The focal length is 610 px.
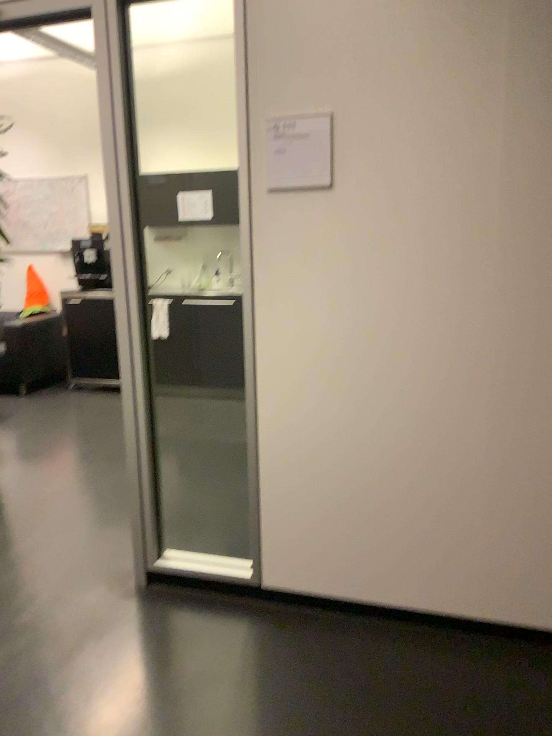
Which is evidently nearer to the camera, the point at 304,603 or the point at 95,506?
the point at 304,603

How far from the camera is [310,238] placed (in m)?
1.96

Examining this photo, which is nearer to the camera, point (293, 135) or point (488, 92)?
point (488, 92)

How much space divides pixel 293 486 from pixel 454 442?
57 centimetres

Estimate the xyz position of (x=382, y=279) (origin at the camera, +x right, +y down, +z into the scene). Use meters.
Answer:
(0.34, -0.25, 1.91)

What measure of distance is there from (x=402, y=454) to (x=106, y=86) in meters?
1.56

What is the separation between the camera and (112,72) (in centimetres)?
202

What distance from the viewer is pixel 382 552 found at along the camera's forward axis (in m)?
2.10

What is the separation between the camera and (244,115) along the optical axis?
1.93 m

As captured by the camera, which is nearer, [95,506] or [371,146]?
[371,146]

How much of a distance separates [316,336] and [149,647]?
1.18 metres

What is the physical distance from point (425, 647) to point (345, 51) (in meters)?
1.88

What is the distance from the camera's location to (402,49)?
1.76 meters

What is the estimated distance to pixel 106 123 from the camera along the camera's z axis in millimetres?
2072

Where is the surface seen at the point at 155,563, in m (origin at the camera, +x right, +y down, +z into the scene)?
(-0.47, 0.80, 2.40)

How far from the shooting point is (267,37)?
6.09 feet

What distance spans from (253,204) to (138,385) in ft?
2.57

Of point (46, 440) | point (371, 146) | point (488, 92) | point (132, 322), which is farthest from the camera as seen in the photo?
point (46, 440)

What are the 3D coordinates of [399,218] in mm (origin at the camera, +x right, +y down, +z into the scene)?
(380, -430, 1863)

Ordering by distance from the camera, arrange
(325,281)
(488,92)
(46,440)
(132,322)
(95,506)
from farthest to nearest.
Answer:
(46,440) > (95,506) > (132,322) > (325,281) > (488,92)

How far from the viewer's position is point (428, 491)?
2.01 m

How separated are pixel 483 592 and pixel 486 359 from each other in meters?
0.79

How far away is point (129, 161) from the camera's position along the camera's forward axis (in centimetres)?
209
